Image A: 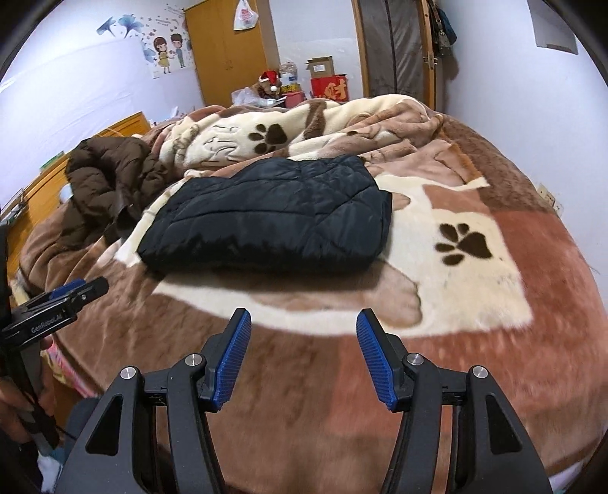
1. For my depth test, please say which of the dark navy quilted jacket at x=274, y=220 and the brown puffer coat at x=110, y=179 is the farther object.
the brown puffer coat
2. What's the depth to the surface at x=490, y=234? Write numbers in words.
three hundred forty-five millimetres
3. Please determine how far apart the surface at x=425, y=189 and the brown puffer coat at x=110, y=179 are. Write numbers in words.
one thousand nine millimetres
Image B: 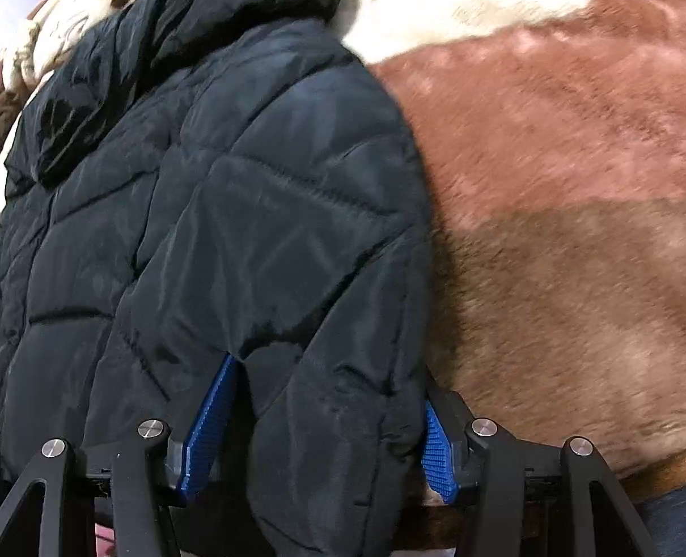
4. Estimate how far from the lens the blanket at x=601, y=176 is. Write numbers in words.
one hundred seven millimetres
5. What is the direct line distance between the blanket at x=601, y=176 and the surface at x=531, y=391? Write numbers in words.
eighty-nine millimetres
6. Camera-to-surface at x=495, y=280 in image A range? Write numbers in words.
two hundred eighty-five millimetres
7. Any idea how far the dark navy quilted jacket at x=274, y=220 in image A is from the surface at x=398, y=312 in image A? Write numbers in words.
two hundred thirty millimetres
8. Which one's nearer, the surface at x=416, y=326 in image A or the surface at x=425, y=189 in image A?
the surface at x=416, y=326 in image A
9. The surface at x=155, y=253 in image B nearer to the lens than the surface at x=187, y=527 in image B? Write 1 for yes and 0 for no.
0
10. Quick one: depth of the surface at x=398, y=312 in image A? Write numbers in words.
three hundred thirteen millimetres
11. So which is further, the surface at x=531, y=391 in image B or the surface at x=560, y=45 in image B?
the surface at x=560, y=45 in image B
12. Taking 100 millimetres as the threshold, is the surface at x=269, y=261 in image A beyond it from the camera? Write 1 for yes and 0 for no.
1
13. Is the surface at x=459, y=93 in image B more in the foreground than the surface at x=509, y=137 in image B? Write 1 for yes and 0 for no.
0
